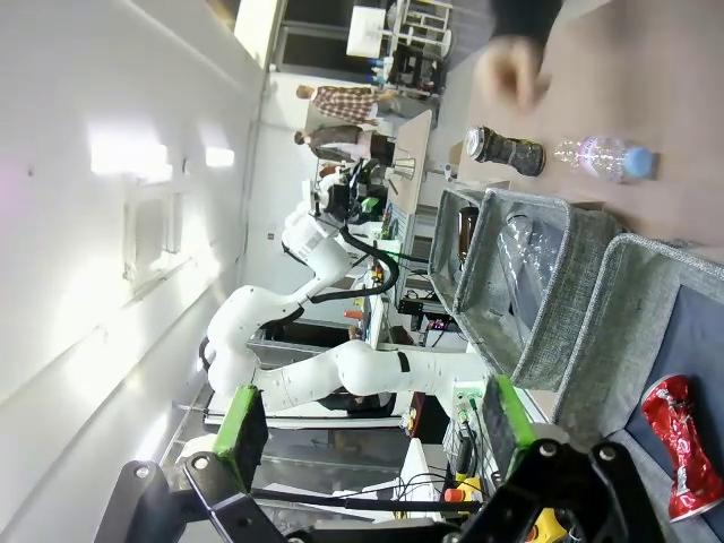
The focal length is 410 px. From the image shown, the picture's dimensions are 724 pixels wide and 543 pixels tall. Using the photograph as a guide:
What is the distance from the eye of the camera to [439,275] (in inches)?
38.45

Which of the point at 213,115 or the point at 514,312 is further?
the point at 213,115

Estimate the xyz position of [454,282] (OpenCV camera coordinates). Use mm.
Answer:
(212, 5, 935)

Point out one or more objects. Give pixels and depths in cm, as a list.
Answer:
- red can (682, 448): 22.9 cm
- basket (601, 328): 34.6 cm

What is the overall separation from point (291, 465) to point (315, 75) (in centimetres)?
521.8

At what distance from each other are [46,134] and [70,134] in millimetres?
209

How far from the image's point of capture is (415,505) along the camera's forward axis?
70.1 cm

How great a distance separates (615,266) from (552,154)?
13.24 inches

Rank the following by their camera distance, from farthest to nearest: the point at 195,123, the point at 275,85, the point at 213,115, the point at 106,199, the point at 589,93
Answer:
the point at 275,85
the point at 213,115
the point at 195,123
the point at 106,199
the point at 589,93

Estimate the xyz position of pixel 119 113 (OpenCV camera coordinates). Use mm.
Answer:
(-1616, -1104, 2230)

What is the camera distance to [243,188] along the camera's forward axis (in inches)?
214.99

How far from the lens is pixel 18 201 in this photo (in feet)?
4.806

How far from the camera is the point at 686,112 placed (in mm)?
299

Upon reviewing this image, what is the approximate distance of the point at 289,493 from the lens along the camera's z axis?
2.223 feet

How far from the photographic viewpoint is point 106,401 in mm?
2462

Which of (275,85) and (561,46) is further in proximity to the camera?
(275,85)

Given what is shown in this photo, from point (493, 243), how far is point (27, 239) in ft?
6.988

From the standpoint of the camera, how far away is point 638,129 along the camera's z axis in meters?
0.380
